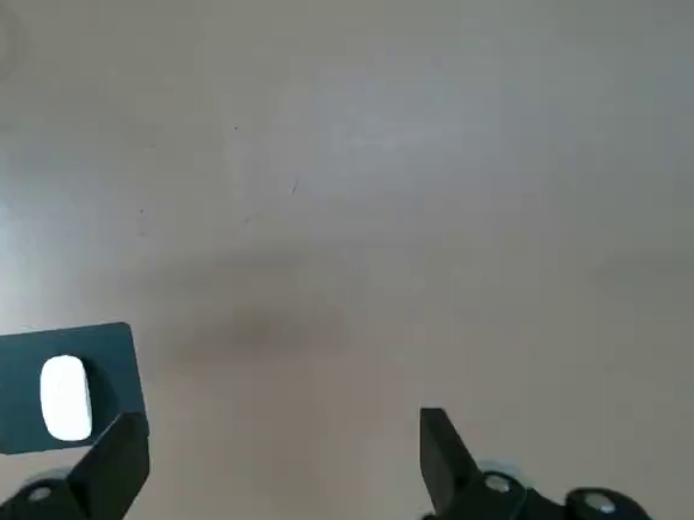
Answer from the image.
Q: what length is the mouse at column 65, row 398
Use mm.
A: Around 110 mm long.
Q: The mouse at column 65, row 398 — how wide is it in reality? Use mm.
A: Maybe 59 mm.
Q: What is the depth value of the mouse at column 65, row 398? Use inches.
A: Looks like 22.7 in.
